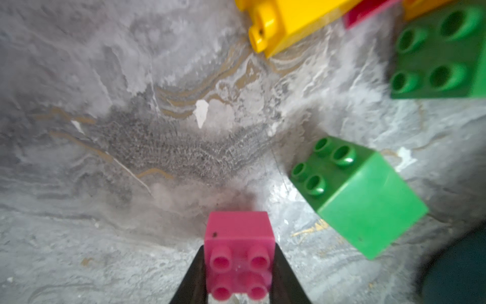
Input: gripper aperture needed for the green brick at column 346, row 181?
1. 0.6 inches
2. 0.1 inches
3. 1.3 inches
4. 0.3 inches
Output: 3.
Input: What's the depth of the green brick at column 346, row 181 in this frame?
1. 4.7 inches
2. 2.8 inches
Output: 2.
